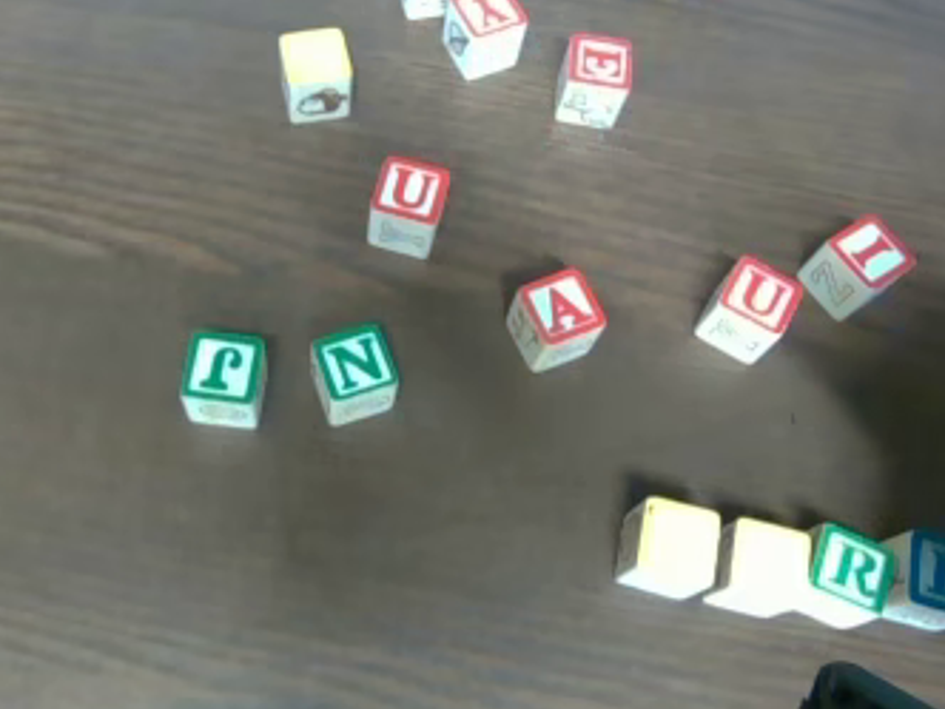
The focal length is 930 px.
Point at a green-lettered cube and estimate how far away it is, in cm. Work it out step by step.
Pixel: (229, 365)
Edges: (217, 425), (230, 335)
Apparent size = √((230 − 217)² + (425 − 335)²) = 91 px
Physical size ≈ 3.8 cm
Distance = focal length × physical size ÷ apparent size = 930 × 3.8 ÷ 91 = 38.8 cm
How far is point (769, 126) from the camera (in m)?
0.470
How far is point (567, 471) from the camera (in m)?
0.396
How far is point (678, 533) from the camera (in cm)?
35.8
